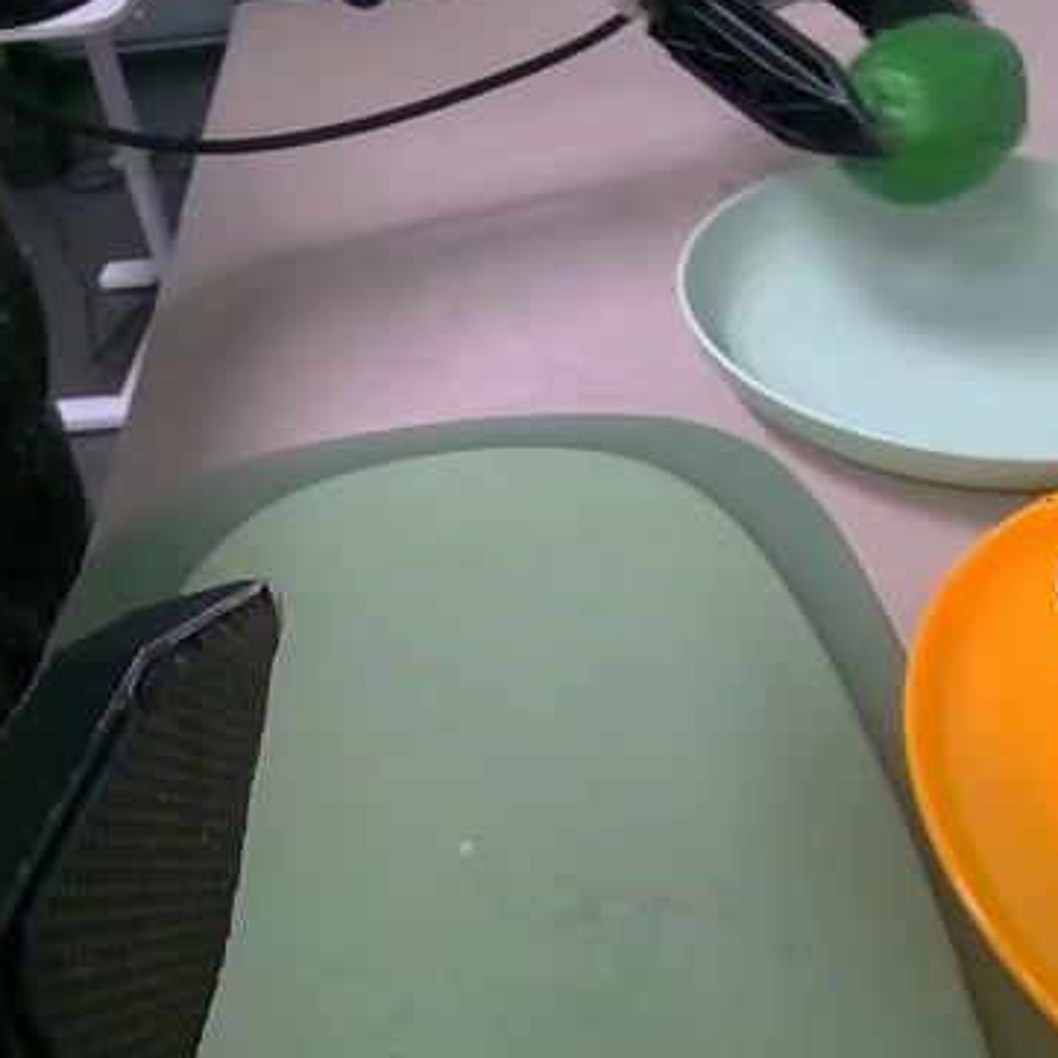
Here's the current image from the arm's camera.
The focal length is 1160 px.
For the fruit, the width is five centimetres.
The mint plate has a depth from the camera of thirty-seven centimetres.
Seen from the camera, of the mat and the fruit the further one is the fruit.
